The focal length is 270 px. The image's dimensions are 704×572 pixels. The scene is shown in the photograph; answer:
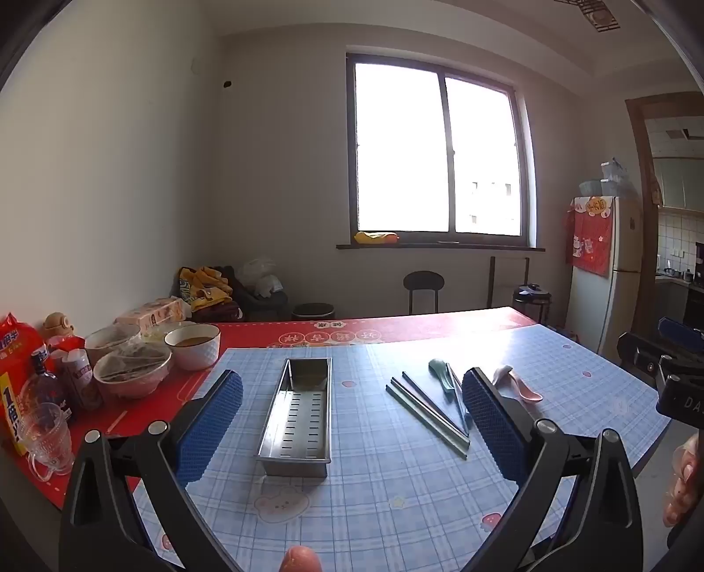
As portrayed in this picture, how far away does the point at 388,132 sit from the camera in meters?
1.54

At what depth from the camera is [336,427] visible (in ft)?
1.28

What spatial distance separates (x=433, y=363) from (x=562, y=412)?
302 mm

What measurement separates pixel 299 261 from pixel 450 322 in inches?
37.97

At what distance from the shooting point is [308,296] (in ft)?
5.14

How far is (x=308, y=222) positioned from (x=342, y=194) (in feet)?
0.84

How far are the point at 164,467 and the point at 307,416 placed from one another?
402 millimetres

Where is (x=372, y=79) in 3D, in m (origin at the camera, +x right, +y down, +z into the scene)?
(0.155, -1.464, 1.435)

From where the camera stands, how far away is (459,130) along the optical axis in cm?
158.3

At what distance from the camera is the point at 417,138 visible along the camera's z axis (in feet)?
5.15

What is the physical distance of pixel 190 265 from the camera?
46.48 inches

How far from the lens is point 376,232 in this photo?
1666mm

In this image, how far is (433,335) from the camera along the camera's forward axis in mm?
737

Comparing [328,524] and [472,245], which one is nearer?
[328,524]

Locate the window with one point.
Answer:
[439,149]

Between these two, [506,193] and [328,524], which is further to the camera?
[506,193]

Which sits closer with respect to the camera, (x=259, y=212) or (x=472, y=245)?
(x=259, y=212)

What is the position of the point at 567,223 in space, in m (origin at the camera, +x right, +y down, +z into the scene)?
(1.683, -0.534, 1.548)
